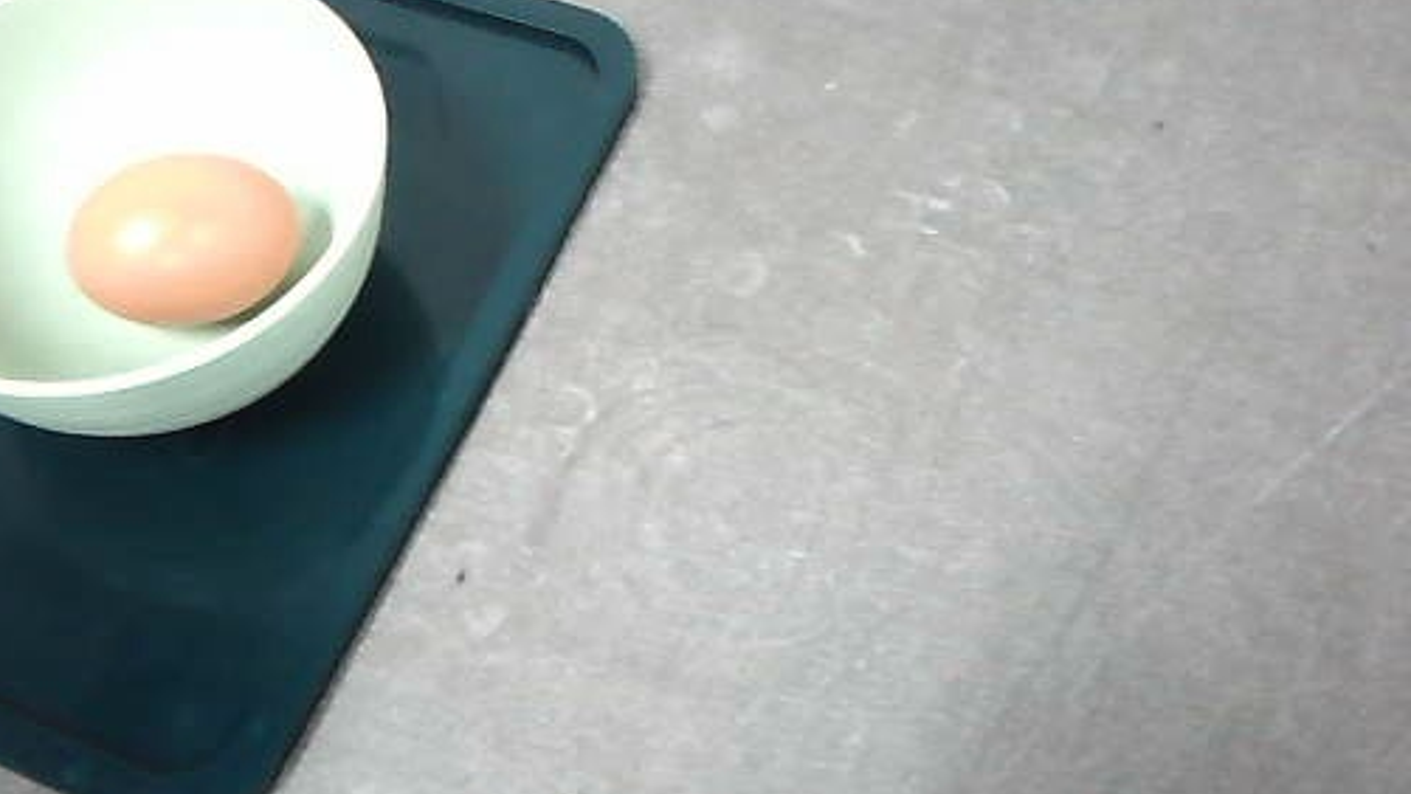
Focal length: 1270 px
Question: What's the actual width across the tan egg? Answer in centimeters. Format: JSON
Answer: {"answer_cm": 5.9}

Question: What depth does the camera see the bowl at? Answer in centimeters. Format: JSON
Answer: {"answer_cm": 35.0}

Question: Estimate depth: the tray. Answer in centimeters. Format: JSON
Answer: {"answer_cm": 31.5}

